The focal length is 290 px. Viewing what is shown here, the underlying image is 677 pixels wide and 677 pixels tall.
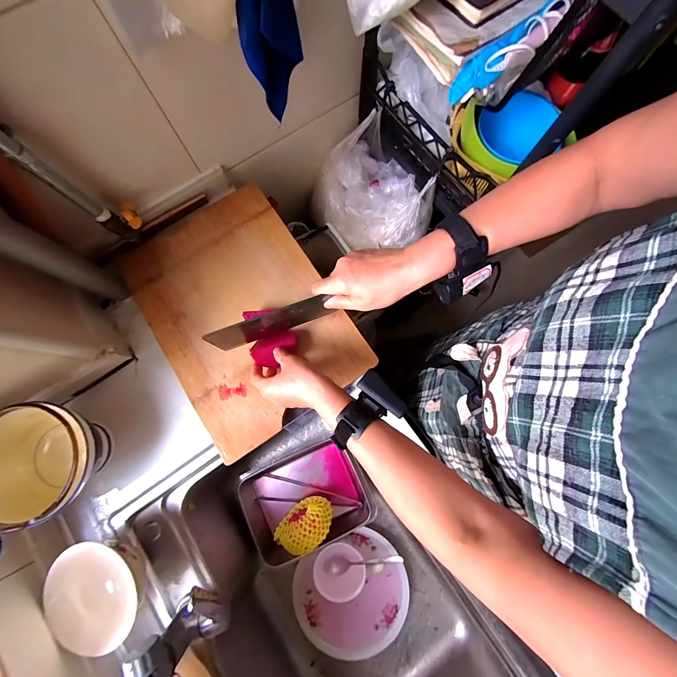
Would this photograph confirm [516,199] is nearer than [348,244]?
Yes

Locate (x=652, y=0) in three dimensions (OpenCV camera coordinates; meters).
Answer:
(0.273, -0.294, 0.249)

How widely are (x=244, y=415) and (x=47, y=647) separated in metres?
0.45

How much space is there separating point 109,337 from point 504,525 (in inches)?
26.05

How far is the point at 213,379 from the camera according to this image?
1.663 ft

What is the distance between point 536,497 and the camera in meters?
0.21

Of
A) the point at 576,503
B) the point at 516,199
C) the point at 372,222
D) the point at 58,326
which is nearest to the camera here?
the point at 576,503

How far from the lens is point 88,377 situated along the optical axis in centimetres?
52.3

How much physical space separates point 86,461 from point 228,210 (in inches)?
19.11

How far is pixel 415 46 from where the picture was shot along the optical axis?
411 mm

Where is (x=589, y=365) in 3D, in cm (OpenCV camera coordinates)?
(17.1, 1.8, 19.6)

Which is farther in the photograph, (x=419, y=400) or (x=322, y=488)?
(x=322, y=488)

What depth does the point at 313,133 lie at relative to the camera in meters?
0.67

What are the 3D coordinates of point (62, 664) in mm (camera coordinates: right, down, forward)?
(-417, 493, 434)

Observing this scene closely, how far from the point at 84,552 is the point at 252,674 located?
14.18 inches

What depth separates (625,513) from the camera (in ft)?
0.51

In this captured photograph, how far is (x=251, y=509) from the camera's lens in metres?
0.64

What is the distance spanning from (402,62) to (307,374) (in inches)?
22.84

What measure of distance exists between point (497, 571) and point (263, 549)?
54.6cm

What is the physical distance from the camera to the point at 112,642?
39.8 cm

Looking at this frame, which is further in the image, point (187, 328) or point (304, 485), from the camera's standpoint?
point (304, 485)

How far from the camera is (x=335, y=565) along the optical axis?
61.0 centimetres

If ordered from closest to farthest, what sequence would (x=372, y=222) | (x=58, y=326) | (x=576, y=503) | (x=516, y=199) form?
(x=576, y=503)
(x=516, y=199)
(x=58, y=326)
(x=372, y=222)
